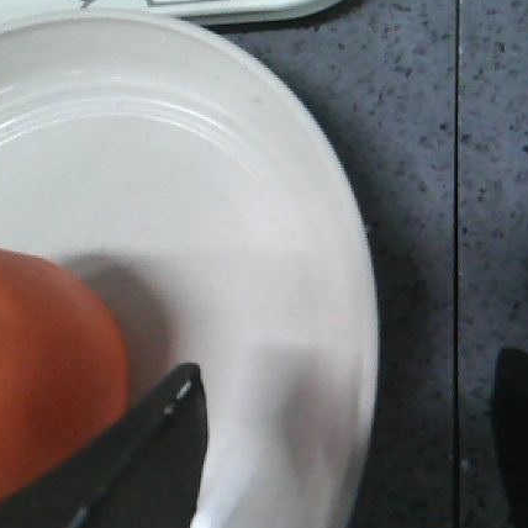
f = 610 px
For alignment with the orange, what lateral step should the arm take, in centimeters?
Left 6.4 centimetres.
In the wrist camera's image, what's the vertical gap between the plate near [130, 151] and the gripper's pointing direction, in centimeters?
Up 3.0 centimetres.
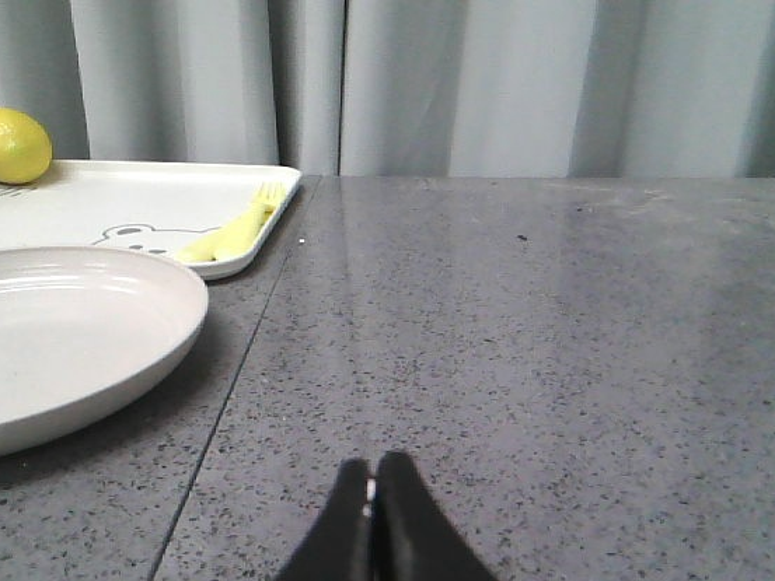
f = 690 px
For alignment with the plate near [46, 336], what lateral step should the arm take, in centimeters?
Left 17.0 centimetres.
